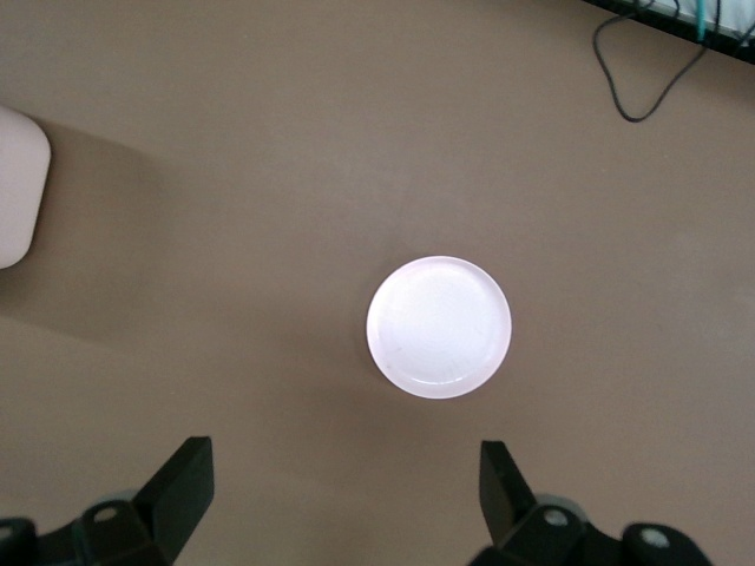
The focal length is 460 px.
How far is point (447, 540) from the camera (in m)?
0.629
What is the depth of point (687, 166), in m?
0.591
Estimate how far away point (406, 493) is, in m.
0.623
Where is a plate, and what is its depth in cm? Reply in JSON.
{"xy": [439, 317], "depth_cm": 59.8}
